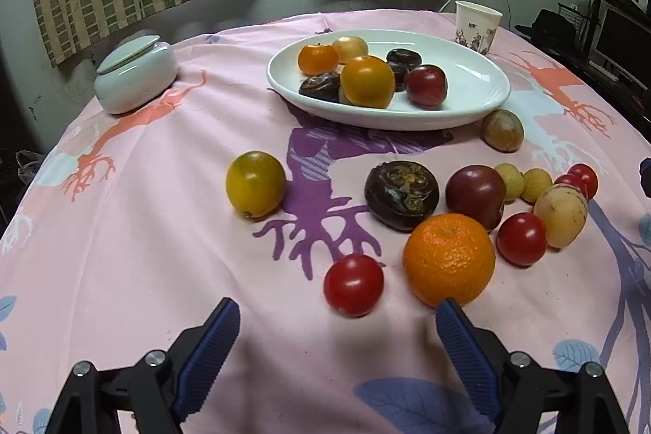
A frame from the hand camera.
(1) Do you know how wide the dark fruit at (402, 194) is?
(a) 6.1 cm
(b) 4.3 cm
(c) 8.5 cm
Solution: b
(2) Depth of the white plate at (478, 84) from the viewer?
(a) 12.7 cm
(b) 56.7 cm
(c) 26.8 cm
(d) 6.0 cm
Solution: c
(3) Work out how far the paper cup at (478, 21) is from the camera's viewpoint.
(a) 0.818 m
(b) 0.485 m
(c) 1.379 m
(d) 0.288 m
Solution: d
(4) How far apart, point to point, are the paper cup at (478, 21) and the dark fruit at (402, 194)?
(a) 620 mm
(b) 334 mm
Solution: b
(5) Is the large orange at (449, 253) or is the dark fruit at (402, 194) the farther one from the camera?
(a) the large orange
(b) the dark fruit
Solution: b
